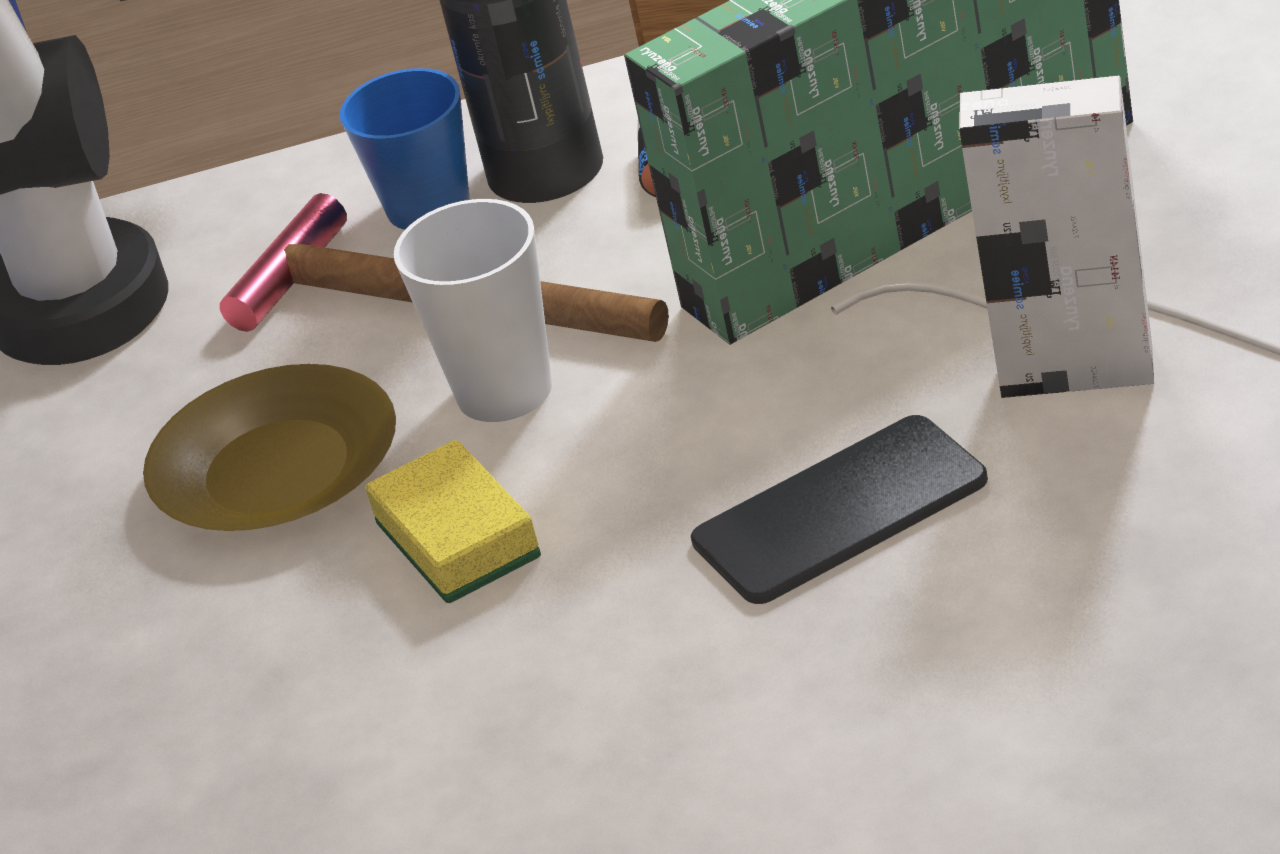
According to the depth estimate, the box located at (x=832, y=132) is 194 cm from the camera.
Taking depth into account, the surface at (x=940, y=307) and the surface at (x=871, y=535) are 21 cm apart.
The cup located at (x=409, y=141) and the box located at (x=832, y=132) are 28 cm apart.
